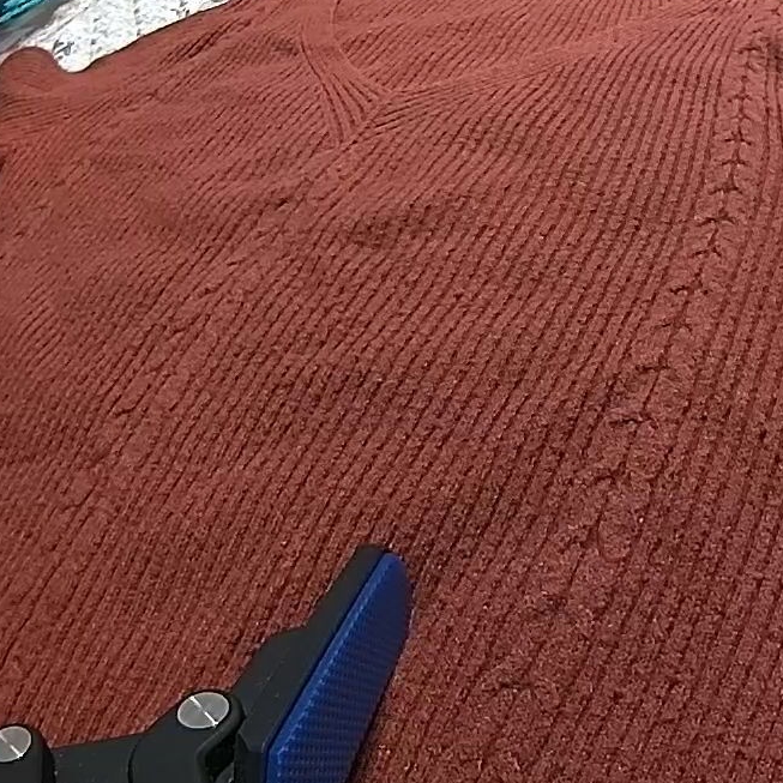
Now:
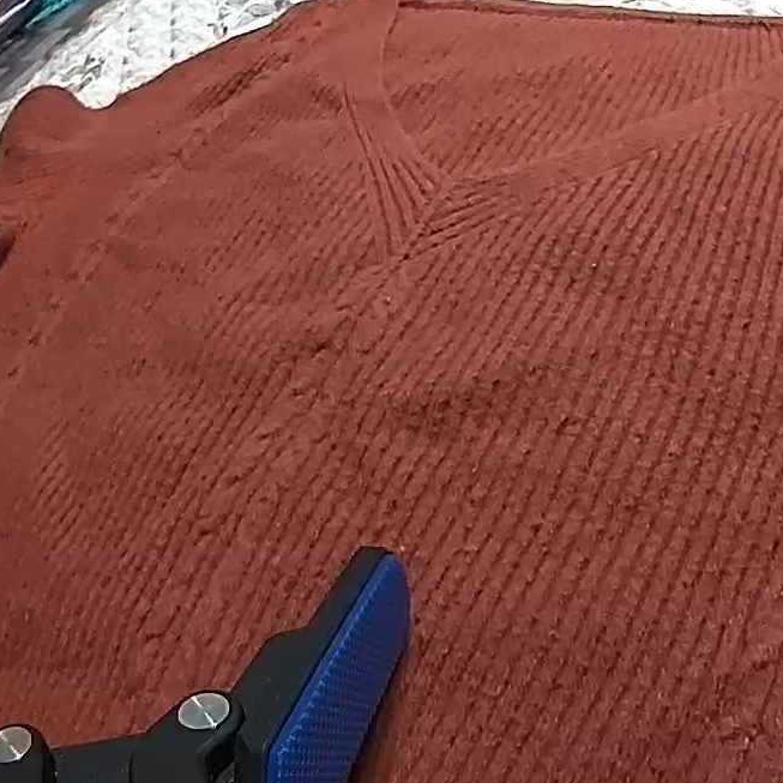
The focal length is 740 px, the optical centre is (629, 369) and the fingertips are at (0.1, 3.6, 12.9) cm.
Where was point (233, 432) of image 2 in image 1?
[206, 263]
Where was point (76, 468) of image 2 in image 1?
[60, 308]
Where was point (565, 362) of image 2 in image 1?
[483, 193]
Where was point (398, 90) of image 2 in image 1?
[347, 40]
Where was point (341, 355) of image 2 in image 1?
[300, 204]
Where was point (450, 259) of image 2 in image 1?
[391, 141]
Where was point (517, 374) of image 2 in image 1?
[445, 201]
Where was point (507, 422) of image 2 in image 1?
[436, 233]
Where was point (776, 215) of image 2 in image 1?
[656, 99]
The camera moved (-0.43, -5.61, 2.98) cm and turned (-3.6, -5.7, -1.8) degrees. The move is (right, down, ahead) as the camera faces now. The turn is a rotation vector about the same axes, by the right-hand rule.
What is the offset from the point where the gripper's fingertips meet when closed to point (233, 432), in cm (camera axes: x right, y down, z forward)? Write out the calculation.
Match in image 1: (206, 263)
Lens distortion: too large to triangulate
Depth: about 14.9 cm
Right of the camera: about -8.9 cm
Down from the camera: about 1.4 cm
Offset = (right, down, depth) - fingertips = (-8.9, 1.4, 14.9) - (0.1, 3.6, 12.9) = (-9.0, -2.2, 2.0) cm
Between the fingers? no
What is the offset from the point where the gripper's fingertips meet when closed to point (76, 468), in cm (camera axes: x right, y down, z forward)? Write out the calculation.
Match in image 1: (60, 308)
Lens distortion: too large to triangulate
Depth: about 14.3 cm
Right of the camera: about -13.6 cm
Down from the camera: about 2.4 cm
Offset = (right, down, depth) - fingertips = (-13.6, 2.4, 14.3) - (0.1, 3.6, 12.9) = (-13.7, -1.2, 1.4) cm
Between the fingers? no
